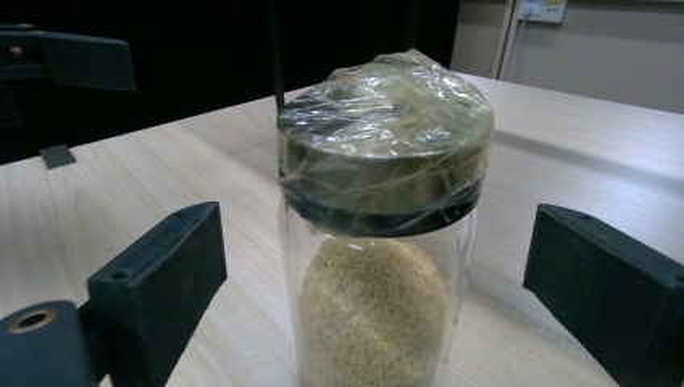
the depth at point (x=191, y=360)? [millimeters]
148 mm.

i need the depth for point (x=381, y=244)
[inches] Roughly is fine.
3 in.

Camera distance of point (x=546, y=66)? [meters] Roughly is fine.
1.49 m.

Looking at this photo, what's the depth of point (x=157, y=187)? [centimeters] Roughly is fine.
27 cm.

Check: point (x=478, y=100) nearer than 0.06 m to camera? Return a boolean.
False

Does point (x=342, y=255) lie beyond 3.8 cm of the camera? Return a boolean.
True

